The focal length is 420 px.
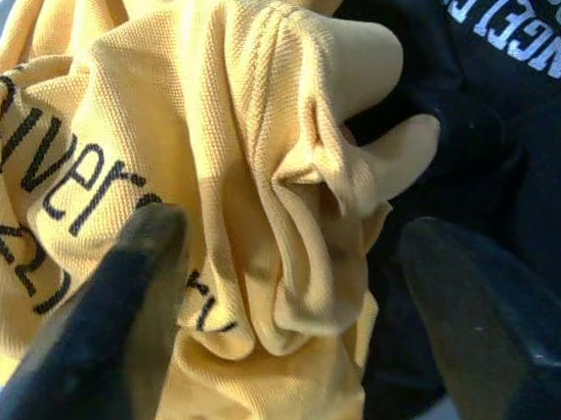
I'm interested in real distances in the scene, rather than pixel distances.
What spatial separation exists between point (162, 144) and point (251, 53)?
0.117ft

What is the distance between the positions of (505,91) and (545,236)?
69 mm

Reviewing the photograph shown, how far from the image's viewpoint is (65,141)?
0.390ft

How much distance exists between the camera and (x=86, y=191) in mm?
111

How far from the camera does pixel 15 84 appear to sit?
4.48 inches

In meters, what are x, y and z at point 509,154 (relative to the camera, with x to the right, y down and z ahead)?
(0.099, -0.024, 0.182)

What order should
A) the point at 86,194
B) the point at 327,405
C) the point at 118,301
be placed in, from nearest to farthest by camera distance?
the point at 118,301, the point at 86,194, the point at 327,405

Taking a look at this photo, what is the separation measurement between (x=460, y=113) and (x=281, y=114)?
0.091 m

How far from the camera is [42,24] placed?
0.179 metres

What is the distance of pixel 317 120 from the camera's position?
101 millimetres

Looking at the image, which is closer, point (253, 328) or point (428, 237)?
point (428, 237)

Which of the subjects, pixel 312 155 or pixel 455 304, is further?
pixel 312 155

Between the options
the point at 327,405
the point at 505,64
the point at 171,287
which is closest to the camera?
the point at 171,287

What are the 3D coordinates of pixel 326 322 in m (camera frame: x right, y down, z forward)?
(0.013, 0.033, 0.124)

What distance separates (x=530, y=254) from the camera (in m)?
0.173

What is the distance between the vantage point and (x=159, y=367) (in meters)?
0.078

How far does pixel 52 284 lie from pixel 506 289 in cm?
11.2

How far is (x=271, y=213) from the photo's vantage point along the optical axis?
0.373ft

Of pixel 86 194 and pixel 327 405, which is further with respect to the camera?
pixel 327 405

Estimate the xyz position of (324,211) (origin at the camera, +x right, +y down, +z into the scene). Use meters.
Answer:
(0.012, 0.000, 0.123)

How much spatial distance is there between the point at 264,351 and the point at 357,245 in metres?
0.046

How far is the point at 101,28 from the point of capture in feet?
0.564
